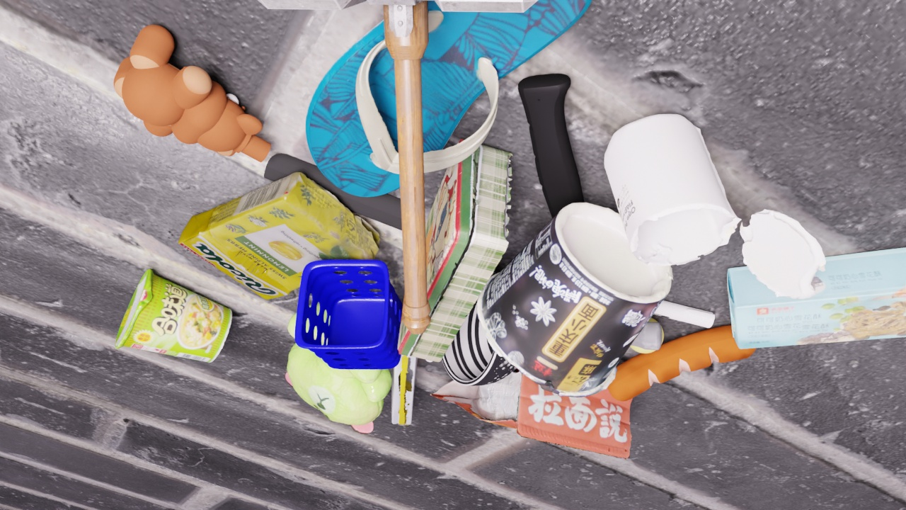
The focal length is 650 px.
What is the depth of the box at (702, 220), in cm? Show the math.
Edges: (624, 125), (805, 298)
Physical size ≈ 18.6 cm
Size in pixels = √((805 − 624)² + (298 − 125)²) = 250 px
Depth = focal length × physical size ÷ size in pixels = 650 × 18.6 ÷ 250 = 48.4 cm
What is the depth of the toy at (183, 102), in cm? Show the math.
Edges: (136, 36), (263, 161)
Physical size ≈ 14.7 cm
Size in pixels = √((263 − 136)² + (161 − 36)²) = 178 px
Depth = focal length × physical size ÷ size in pixels = 650 × 14.7 ÷ 178 = 53.7 cm
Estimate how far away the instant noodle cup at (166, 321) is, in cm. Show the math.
Edges: (128, 306), (222, 348)
Physical size ≈ 12.4 cm
Size in pixels = √((222 − 128)² + (348 − 306)²) = 103 px
Depth = focal length × physical size ÷ size in pixels = 650 × 12.4 ÷ 103 = 78.3 cm
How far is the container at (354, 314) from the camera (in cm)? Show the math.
Edges: (348, 259), (348, 369)
Physical size ≈ 10.9 cm
Size in pixels = 369 − 259 = 110 px
Depth = focal length × physical size ÷ size in pixels = 650 × 10.9 ÷ 110 = 64.4 cm
